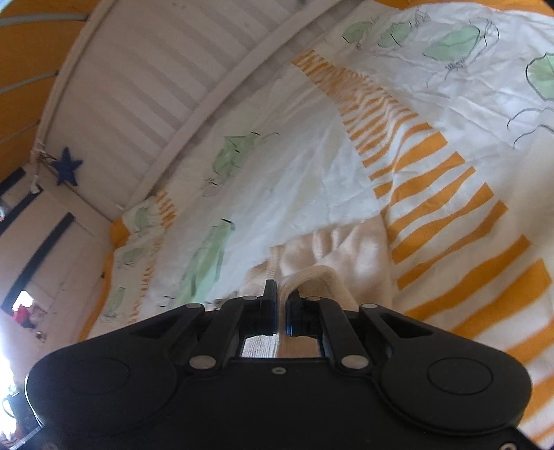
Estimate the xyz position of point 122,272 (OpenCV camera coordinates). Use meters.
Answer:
(-0.667, 0.192, 0.931)

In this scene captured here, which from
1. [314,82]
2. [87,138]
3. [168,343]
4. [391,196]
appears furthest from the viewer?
[87,138]

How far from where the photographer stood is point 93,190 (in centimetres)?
119.6

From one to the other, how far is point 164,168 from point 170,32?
64.1 cm

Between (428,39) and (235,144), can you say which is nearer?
(428,39)

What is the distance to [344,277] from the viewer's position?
197 millimetres

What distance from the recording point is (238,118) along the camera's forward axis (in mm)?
902

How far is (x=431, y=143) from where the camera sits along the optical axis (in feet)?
0.676

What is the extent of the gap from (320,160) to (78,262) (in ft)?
4.327

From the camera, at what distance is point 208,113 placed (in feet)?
3.247

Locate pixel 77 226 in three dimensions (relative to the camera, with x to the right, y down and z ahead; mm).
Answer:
(-1142, 0, 1126)

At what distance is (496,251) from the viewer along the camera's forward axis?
0.115 m

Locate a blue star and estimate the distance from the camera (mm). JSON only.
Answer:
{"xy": [68, 170], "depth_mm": 1059}

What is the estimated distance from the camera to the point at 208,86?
3.132 feet

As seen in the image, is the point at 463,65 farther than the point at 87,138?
No

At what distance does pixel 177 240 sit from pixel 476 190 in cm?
79.6

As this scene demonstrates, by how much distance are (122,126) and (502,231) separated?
1367 mm

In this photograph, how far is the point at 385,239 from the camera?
19.5 centimetres
